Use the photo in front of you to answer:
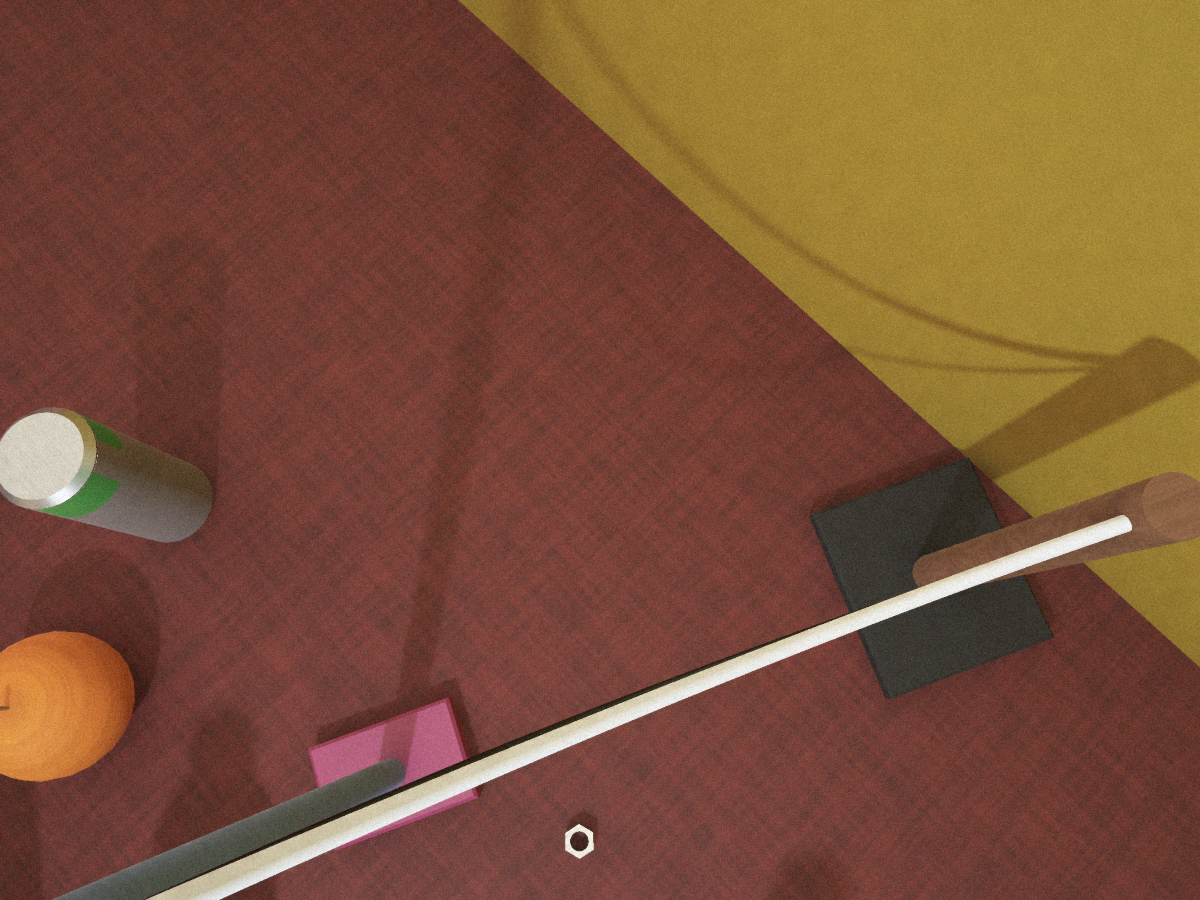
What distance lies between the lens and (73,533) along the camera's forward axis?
1.824 ft

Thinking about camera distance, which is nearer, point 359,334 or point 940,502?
point 940,502

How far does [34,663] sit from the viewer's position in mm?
467

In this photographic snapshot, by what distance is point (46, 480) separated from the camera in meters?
0.425

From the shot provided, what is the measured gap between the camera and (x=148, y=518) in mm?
495

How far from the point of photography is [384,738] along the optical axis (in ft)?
1.658

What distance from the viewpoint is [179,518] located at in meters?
0.522

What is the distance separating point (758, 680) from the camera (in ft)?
1.711

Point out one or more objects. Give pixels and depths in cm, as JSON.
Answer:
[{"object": "nut", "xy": [572, 848], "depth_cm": 49.4}]

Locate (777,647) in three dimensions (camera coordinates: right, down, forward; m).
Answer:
(0.061, 0.068, 0.294)

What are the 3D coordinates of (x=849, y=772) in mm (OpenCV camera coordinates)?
(148, 191, 507)

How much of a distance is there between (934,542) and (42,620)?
0.562 m

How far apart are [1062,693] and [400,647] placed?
1.325ft

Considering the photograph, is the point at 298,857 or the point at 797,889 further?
the point at 797,889

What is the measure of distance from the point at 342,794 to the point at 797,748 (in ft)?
0.871

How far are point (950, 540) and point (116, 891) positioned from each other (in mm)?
458

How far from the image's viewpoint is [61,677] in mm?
467

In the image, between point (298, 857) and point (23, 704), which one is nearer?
point (298, 857)
